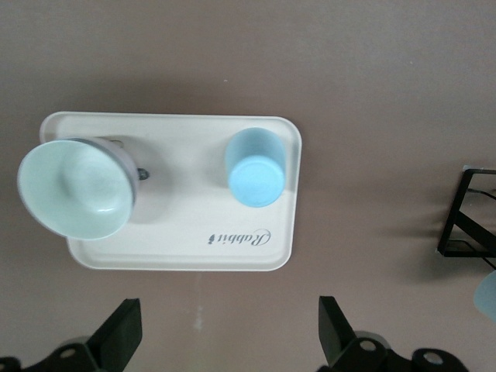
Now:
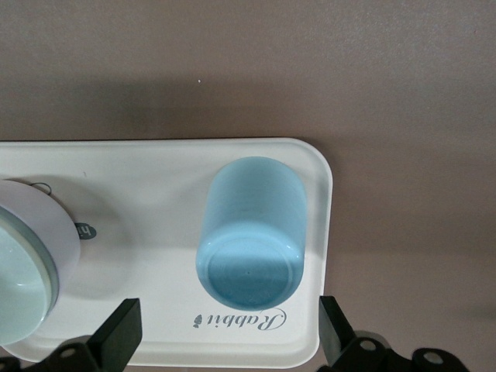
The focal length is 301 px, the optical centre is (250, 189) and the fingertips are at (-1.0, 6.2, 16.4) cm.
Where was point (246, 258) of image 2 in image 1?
[255, 175]
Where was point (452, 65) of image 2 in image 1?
[368, 79]
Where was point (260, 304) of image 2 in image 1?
[262, 203]
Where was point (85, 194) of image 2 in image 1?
[145, 148]
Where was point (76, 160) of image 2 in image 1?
[142, 126]
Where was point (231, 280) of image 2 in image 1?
[247, 188]
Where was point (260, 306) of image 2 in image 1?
[261, 204]
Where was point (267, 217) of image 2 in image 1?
[267, 154]
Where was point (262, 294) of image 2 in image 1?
[263, 196]
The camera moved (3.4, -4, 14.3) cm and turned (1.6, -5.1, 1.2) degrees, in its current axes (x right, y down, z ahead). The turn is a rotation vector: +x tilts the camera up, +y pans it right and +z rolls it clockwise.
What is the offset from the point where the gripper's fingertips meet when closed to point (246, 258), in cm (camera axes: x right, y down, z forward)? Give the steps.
Same point in image 1: (255, 175)
Lens distortion: small
With the camera's turn undone = (255, 175) rotated by (-1.6, 5.1, -1.2) degrees = (282, 183)
Shift in y = 183 - 258 = -75 px
Pixels from centre = 183 - 189 = -6 px
Depth = (focal length * move down - pixels from centre * move ahead) / shift = (301 * (-4) - (-6) * 14.3) / (-75) = (-1204 - (-85.8)) / (-75) = -1118.2 / (-75) = 14.9 cm
Right of the camera = (x - centre x) * depth / focal length = (246 - 250) * 14.9 / 301 = -0.2 cm
Down from the camera = (y - centre y) * depth / focal length = (258 - 189) * 14.9 / 301 = 3.4 cm
Offset = (right, down, depth) - fingertips = (-0.2, 3.4, 14.9) - (-1.0, 6.2, 16.4) = (0.8, -2.8, -1.5) cm
Between the fingers? no
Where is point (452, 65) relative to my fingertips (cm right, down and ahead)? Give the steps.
Same point in image 1: (368, 79)
Lens distortion: small
With the camera's turn undone = (368, 79) rotated by (-1.6, 5.1, -1.2) degrees = (396, 81)
Shift in x = 396 - 452 = -56 px
Pixels from centre = 396 - 250 = 146 px
Depth = (focal length * move right - pixels from centre * move ahead) / shift = (301 * 3.4 - 146 * 14.3) / (-56) = (1023.4 - 2087.8) / (-56) = -1064.4 / (-56) = 19.0 cm
Right of the camera: about 12.9 cm
Down from the camera: about -8.0 cm
Offset = (right, down, depth) - fingertips = (12.9, -8.0, 19.0) - (-1.0, 6.2, 16.4) = (13.9, -14.2, 2.6) cm
Between the fingers? no
